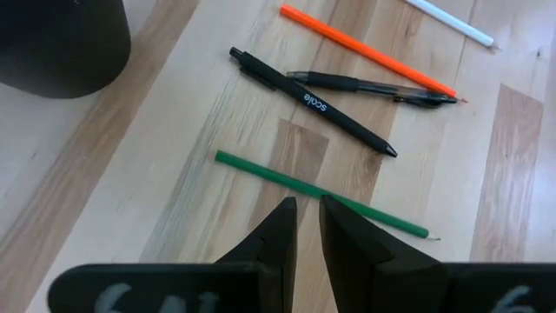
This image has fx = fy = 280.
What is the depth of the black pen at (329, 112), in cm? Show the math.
Physical span ≈ 14.6 cm
Edges: (229, 53), (396, 152)
Span in pixels = √((396 − 229)² + (152 − 53)²) = 194 px
Depth = focal length × physical span ÷ span in pixels = 280 × 14.6 ÷ 194 = 21.1 cm
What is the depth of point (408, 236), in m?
0.206
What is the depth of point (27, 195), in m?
0.169
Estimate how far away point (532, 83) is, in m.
0.260
